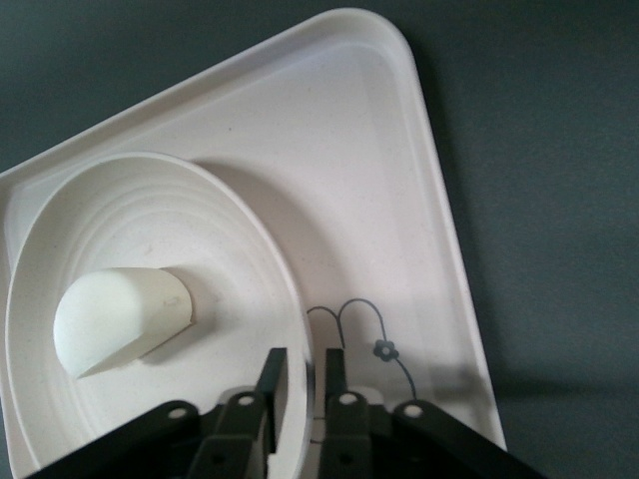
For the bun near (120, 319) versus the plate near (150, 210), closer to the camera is the bun.
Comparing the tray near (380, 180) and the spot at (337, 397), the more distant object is the tray near (380, 180).
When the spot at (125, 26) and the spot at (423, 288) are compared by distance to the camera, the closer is the spot at (423, 288).
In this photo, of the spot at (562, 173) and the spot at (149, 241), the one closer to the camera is the spot at (562, 173).
